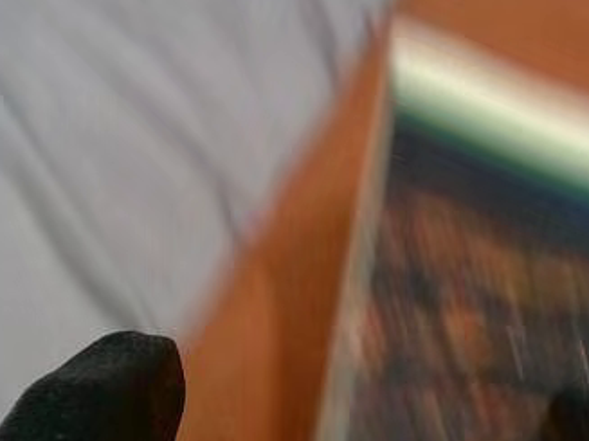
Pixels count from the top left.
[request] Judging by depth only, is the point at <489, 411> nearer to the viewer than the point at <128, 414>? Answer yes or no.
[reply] no
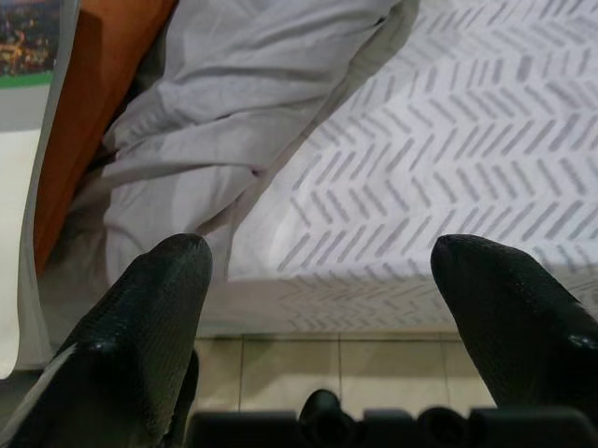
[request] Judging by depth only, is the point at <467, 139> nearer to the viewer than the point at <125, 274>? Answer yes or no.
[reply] no
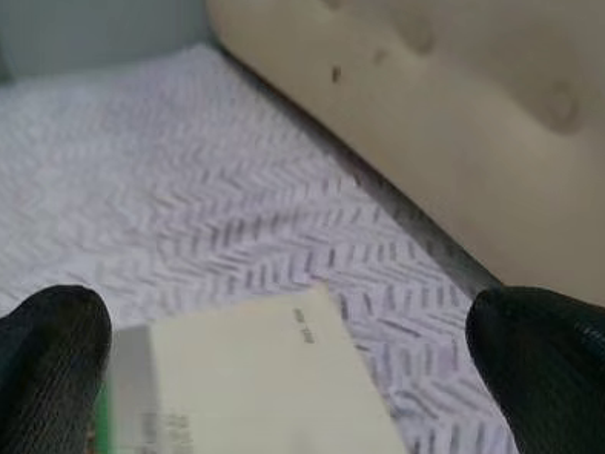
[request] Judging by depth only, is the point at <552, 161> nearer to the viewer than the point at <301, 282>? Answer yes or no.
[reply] yes
